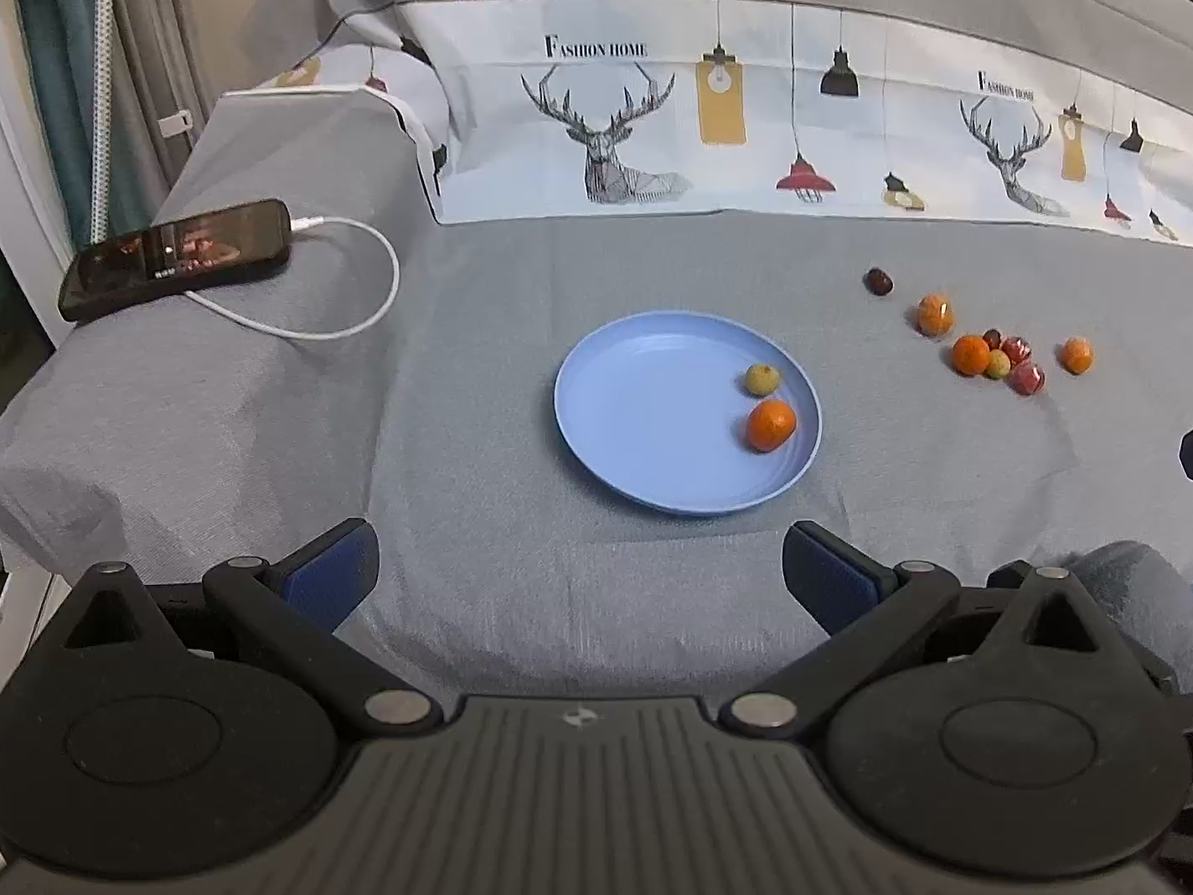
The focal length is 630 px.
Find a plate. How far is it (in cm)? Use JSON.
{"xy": [654, 403], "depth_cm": 47.0}
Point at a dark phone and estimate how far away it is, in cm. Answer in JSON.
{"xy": [174, 259], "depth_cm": 32.0}
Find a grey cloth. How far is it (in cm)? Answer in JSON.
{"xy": [478, 470], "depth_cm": 43.0}
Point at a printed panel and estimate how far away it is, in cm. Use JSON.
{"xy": [772, 135], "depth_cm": 72.5}
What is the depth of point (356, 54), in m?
0.62
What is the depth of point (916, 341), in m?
0.53
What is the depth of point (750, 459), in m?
0.43
